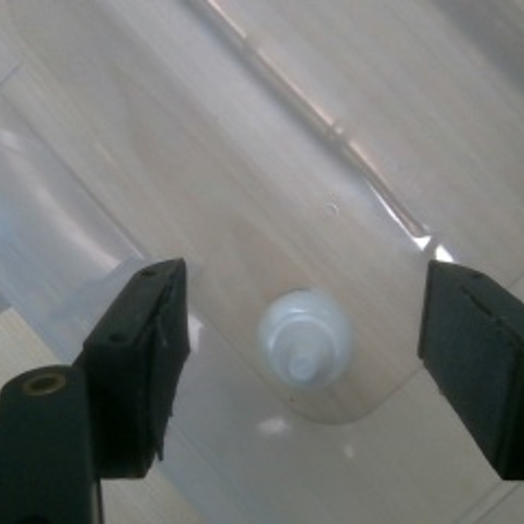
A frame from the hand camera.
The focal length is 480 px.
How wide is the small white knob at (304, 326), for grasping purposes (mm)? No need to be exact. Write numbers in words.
thirty-eight millimetres
